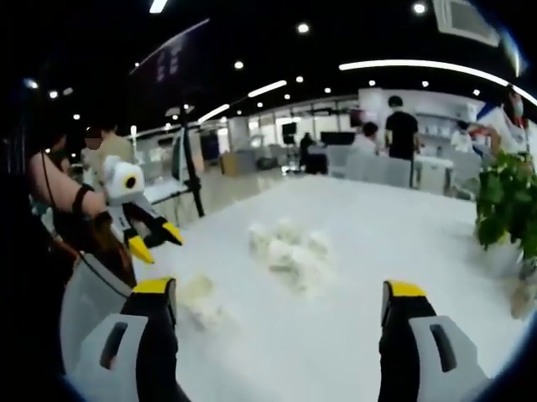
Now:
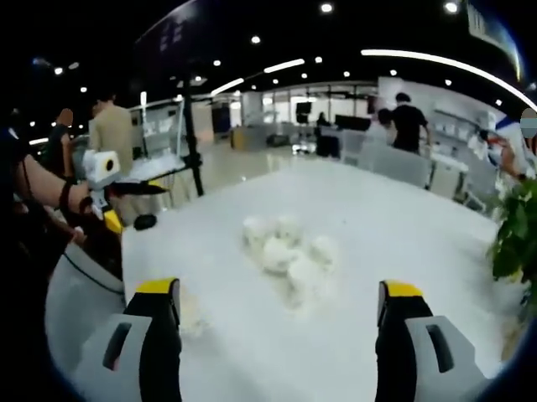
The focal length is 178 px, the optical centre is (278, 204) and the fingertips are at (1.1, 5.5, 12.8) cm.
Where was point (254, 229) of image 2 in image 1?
[259, 232]
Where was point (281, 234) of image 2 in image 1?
[282, 235]
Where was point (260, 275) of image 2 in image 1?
[266, 274]
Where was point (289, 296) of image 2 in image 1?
[294, 286]
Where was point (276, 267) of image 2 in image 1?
[280, 262]
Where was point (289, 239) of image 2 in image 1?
[289, 240]
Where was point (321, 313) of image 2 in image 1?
[325, 296]
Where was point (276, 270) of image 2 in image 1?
[280, 266]
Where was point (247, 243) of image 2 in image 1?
[252, 246]
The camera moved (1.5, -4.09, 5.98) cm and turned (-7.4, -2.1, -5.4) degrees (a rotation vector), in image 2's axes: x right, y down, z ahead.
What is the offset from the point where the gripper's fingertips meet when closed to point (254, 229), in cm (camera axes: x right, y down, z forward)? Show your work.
Match in image 1: (259, 232)
Lens distortion: small
Corrected for the turn = (259, 232) rotated by (7.4, 2.1, 5.4) degrees = (264, 207)
Shift in y = 207 - 229 = -22 px
Pixels from centre = 207 - 204 = 3 px
Depth = (focal length * move down - pixels from centre * move ahead) / shift = (178 * (-4.09) - 3 * 5.98) / (-22) = (-728.02 - 17.94) / (-22) = -745.96 / (-22) = 33.9 cm
Right of the camera = (x - centre x) * depth / focal length = (254 - 278) * 33.9 / 178 = -4.6 cm
Down from the camera = (y - centre y) * depth / focal length = (229 - 204) * 33.9 / 178 = 4.8 cm
From the fingertips = (right, down, depth) - fingertips = (-4.6, 4.8, 33.9) - (1.1, 5.5, 12.8) = (-5.7, -0.7, 21.1) cm
Between the fingers? no
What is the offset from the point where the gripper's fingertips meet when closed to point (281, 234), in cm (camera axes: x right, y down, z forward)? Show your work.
Match in image 1: (282, 235)
Lens distortion: small
Corrected for the turn = (282, 235) rotated by (7.4, 2.1, 5.4) degrees = (287, 212)
Shift in y = 212 - 234 = -22 px
Pixels from centre = 212 - 204 = 8 px
Depth = (focal length * move down - pixels from centre * move ahead) / shift = (178 * (-4.09) - 8 * 5.98) / (-22) = (-728.02 - 47.84) / (-22) = -775.86 / (-22) = 35.3 cm
Right of the camera = (x - centre x) * depth / focal length = (281 - 278) * 35.3 / 178 = 0.6 cm
Down from the camera = (y - centre y) * depth / focal length = (234 - 204) * 35.3 / 178 = 5.9 cm
From the fingertips = (right, down, depth) - fingertips = (0.6, 5.9, 35.3) - (1.1, 5.5, 12.8) = (-0.5, 0.4, 22.5) cm
Between the fingers? no
